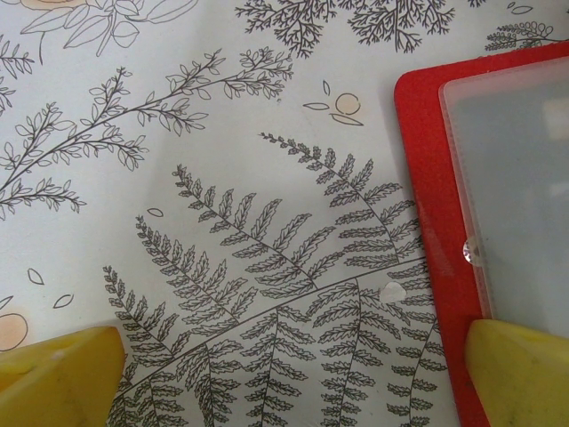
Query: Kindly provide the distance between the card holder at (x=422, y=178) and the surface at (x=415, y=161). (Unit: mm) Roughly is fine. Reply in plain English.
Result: Looks like 5 mm.
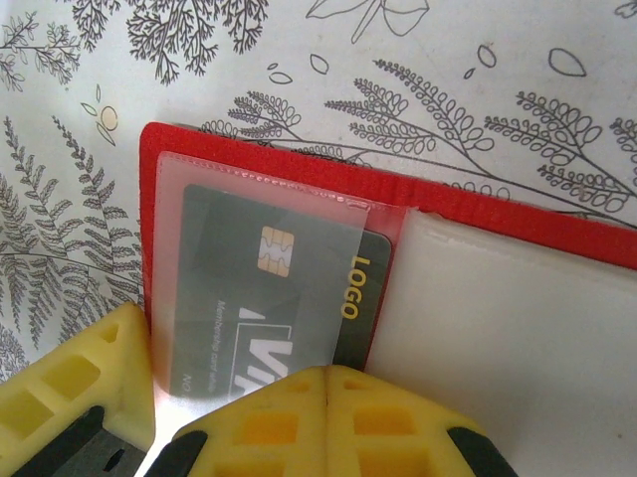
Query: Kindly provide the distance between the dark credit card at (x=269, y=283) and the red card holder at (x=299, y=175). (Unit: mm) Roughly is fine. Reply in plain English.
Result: Looks like 28 mm.
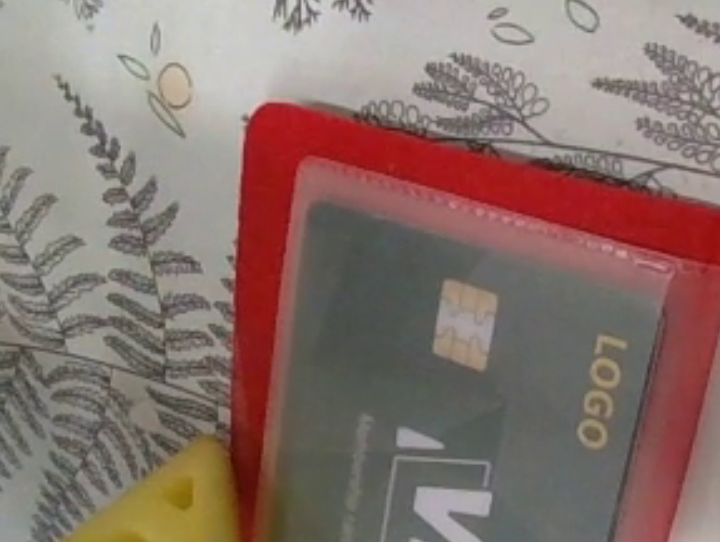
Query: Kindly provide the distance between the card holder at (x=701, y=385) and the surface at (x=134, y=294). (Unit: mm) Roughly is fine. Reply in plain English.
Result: Looks like 102 mm.
